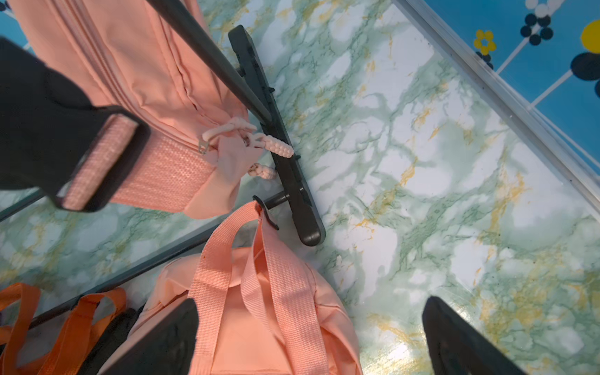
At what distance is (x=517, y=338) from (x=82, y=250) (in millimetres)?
583

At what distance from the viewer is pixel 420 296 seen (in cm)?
26.3

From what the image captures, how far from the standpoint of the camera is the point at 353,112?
12.17 inches

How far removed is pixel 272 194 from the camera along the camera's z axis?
0.32 meters

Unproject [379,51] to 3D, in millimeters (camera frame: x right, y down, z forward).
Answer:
(109, -173, 312)

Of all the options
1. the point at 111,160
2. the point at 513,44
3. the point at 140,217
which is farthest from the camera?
the point at 140,217

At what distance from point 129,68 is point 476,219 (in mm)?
357

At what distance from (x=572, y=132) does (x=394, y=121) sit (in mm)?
196

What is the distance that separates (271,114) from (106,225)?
12.34 inches

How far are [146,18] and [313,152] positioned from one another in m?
0.21

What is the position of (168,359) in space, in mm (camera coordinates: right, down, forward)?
(-45, 55, 85)

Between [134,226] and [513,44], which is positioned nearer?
[513,44]

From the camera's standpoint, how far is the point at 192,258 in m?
0.30

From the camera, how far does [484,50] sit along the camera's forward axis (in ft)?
0.99

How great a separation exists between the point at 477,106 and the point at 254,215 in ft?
0.95

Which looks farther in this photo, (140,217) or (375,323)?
(140,217)

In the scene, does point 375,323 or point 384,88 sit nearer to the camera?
point 375,323

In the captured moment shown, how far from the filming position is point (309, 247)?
0.30m

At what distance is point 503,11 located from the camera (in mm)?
260

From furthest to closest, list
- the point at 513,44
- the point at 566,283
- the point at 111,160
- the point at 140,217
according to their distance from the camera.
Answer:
the point at 140,217, the point at 513,44, the point at 566,283, the point at 111,160

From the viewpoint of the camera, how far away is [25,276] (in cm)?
40.4

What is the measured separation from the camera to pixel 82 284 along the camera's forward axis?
37.4 cm

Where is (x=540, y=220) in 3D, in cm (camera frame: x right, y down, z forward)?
(25.5, 3.3, 24.5)
